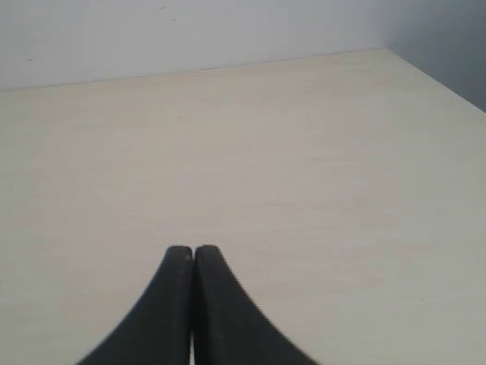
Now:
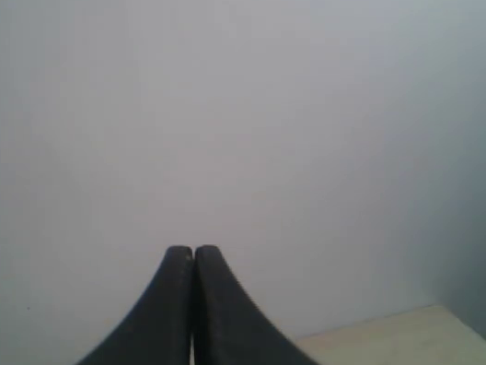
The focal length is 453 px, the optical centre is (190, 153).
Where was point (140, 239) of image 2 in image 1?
out of view
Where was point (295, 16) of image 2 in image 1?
out of view
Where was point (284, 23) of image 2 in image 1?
out of view
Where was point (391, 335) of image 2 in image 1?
[332, 66]
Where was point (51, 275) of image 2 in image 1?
out of view
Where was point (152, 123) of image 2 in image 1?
out of view
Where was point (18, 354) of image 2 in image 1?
out of view
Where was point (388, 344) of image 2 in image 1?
[328, 71]
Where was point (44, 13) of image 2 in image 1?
out of view
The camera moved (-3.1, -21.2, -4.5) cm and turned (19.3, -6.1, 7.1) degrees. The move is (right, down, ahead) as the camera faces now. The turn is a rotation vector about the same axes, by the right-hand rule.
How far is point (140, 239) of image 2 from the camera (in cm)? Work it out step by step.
Same point in image 1: out of view, so can't triangulate
Depth by eye ≈ 65.6 cm
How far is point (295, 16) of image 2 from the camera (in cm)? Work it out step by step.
Same point in image 1: out of view, so can't triangulate
Depth by eye ≈ 57.3 cm
